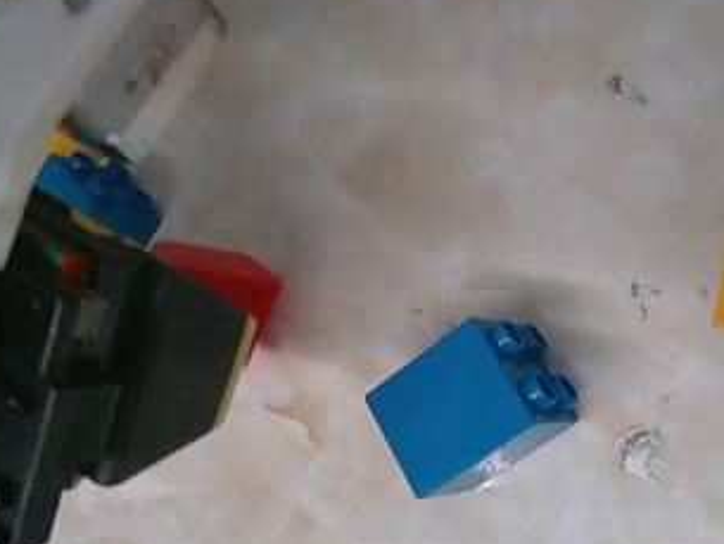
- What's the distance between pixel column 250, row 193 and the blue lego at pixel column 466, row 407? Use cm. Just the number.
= 12.4
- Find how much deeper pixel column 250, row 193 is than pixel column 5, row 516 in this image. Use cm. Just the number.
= 12.0
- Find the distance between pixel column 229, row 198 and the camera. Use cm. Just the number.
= 32.4
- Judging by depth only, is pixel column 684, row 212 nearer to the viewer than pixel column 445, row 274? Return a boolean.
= true
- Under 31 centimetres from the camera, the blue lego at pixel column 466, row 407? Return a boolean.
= true
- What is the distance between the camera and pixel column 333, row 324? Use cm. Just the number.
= 29.4
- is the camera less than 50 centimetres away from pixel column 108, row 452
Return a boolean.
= true
